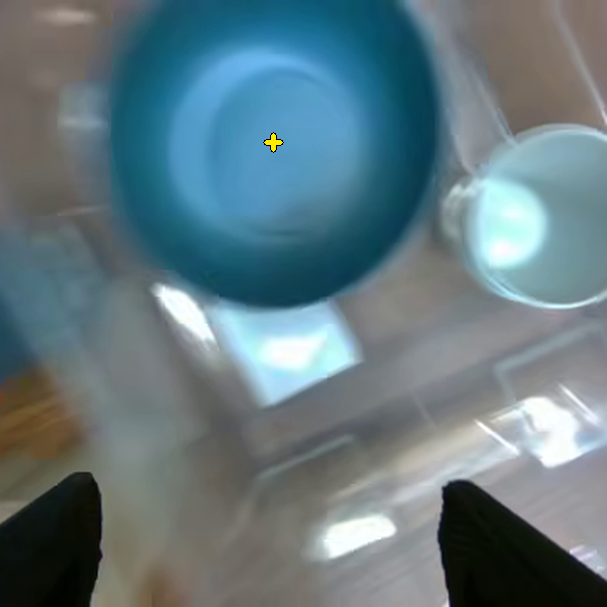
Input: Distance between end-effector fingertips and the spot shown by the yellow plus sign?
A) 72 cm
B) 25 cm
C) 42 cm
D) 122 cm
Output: B) 25 cm
